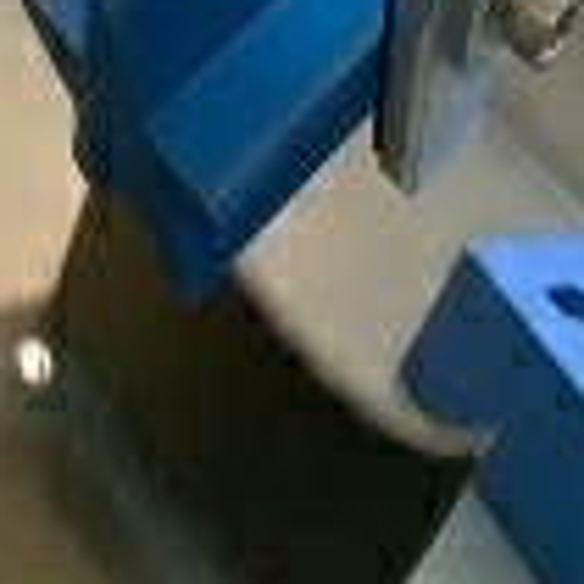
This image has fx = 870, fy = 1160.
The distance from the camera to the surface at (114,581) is 0.211 meters.
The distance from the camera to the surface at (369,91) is 0.134 meters.
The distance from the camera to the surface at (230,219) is 0.122 meters.
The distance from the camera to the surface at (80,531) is 0.214 meters.
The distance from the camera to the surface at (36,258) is 0.279 meters.
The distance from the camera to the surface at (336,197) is 0.414 meters.
